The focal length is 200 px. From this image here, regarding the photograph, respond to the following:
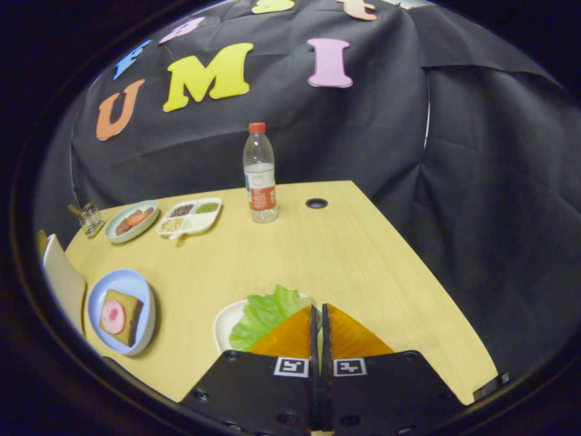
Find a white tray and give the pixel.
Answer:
(224,324)

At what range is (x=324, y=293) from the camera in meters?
0.259

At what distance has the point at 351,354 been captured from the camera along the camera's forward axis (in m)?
0.070

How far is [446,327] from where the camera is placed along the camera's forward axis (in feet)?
0.527

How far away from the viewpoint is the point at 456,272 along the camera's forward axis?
526mm

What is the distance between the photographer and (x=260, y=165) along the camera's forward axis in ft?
1.205

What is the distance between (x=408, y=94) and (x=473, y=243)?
0.721 metres

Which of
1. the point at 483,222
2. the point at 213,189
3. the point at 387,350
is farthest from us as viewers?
the point at 213,189

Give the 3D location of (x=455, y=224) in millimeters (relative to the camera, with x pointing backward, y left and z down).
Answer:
(-532, -605, 24)

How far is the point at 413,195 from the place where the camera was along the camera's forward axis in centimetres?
75.3

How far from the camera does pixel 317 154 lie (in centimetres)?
72.1

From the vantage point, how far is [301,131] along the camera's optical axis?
664 mm

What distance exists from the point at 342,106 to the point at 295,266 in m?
0.672

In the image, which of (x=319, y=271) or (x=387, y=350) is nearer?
(x=387, y=350)

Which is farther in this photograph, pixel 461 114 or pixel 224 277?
pixel 461 114

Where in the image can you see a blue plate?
[128, 284]

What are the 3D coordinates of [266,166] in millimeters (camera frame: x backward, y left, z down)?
(-374, 50, -117)

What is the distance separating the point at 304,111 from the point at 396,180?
0.518 m

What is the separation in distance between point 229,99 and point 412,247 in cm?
109.5
